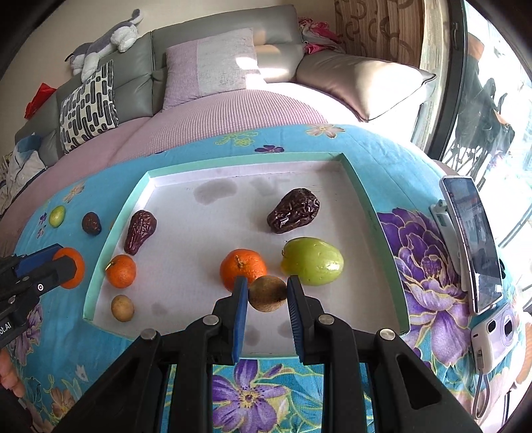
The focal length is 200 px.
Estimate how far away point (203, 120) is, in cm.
44.8
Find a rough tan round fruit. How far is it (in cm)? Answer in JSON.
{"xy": [266, 295], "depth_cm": 12.1}
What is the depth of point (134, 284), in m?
0.182
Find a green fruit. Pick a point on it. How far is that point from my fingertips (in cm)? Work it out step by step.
Where the fingertips would meet: at (266, 285), depth: about 12.9 cm
Green fruit: at (311, 259), depth: about 14.8 cm
Forward = object depth - fingertip depth = 14.8 - 12.9 = 1.9 cm
Right of the fingertips: about 3.3 cm
Down from the fingertips: about -1.4 cm
Straight-line distance = sqrt(forward^2 + right^2 + down^2) = sqrt(1.9^2 + 3.3^2 + (-1.4)^2) = 4.1 cm
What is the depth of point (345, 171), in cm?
24.6
